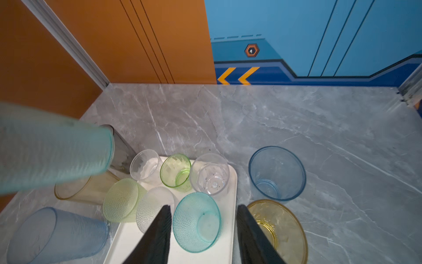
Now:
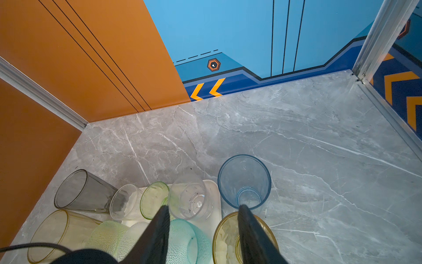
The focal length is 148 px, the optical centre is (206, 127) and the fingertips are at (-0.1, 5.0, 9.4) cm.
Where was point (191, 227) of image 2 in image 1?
[207, 203]
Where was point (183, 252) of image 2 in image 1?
[194, 225]
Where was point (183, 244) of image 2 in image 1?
[195, 217]
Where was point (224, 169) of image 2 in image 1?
[255, 156]
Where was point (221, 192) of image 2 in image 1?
[251, 177]
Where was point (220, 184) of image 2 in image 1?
[250, 170]
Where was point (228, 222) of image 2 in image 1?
[259, 206]
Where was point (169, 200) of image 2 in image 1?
[190, 173]
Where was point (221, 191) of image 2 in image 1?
[251, 177]
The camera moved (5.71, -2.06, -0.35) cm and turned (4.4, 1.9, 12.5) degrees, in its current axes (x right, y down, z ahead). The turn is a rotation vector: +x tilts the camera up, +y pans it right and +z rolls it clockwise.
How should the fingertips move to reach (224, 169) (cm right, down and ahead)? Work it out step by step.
In image 1: (255, 156)
Lens distortion: small
With the camera's turn undone = (255, 156) rotated by (-4.4, -1.9, -12.5) degrees = (257, 157)
Parallax in x = 257 − 224 = 33 px
Pixels from centre = 257 − 206 = 51 px
Depth = (focal length × move right − pixels from centre × move ahead) / parallax = (148 × 5.71 − 51 × (-0.35)) / 33 = (845.08 − (-17.85)) / 33 = 862.93 / 33 = 26.1 cm
Right of the camera ≈ 3.3 cm
Down from the camera ≈ 6.9 cm
From the fingertips = (right, down, depth) − fingertips = (3.3, 6.9, 26.1) − (-0.1, 5.0, 9.4) = (3.4, 1.9, 16.7) cm
Between the fingers? no
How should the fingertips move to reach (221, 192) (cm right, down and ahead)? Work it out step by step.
In image 1: (251, 177)
Lens distortion: small
With the camera's turn undone = (251, 177) rotated by (-4.4, -1.9, -12.5) degrees = (258, 179)
Parallax in x = 258 − 221 = 37 px
Pixels from centre = 258 − 206 = 52 px
Depth = (focal length × move right − pixels from centre × move ahead) / parallax = (148 × 5.71 − 52 × (-0.35)) / 37 = (845.08 − (-18.2)) / 37 = 863.28 / 37 = 23.3 cm
Right of the camera ≈ 2.5 cm
Down from the camera ≈ 9.5 cm
From the fingertips = (right, down, depth) − fingertips = (2.5, 9.5, 23.3) − (-0.1, 5.0, 9.4) = (2.6, 4.5, 13.9) cm
Between the fingers? no
